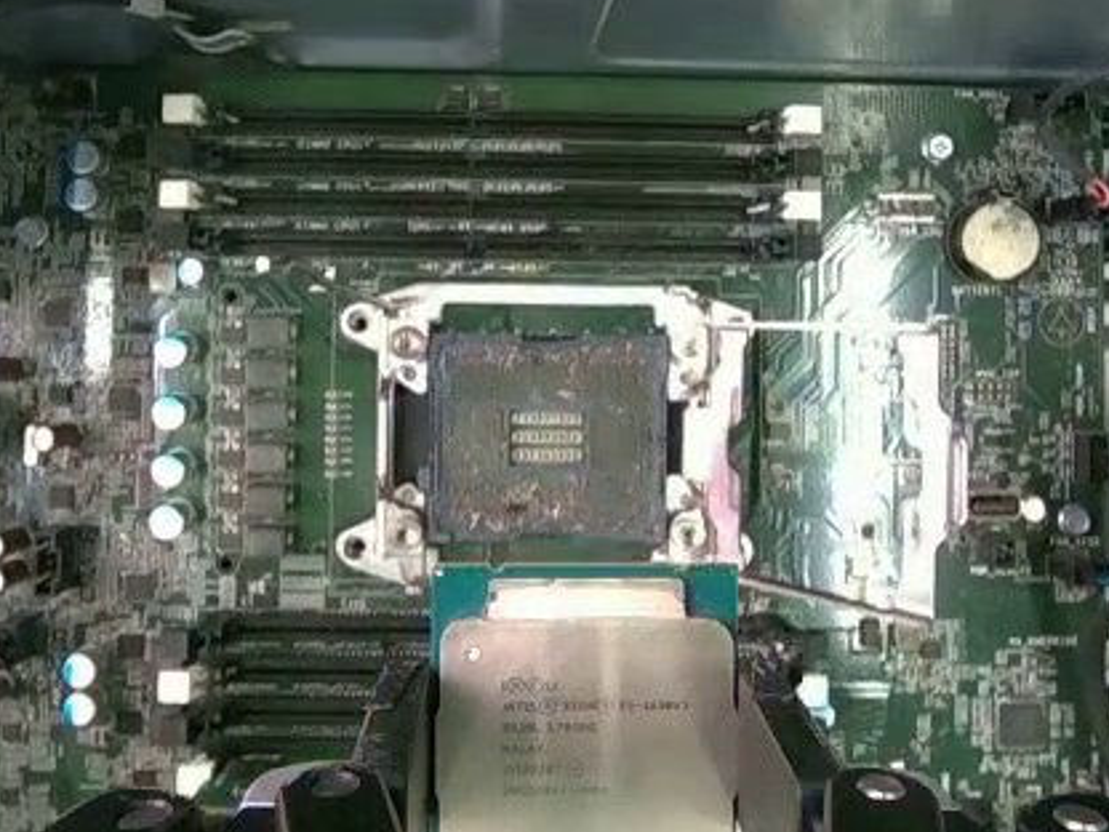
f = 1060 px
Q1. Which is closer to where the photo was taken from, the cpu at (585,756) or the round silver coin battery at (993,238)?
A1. the cpu

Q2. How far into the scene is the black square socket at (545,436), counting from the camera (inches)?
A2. approximately 10.4 in

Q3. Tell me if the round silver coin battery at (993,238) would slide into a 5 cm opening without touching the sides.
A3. yes

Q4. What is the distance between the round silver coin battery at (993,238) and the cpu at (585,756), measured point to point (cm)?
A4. approximately 17.7 cm

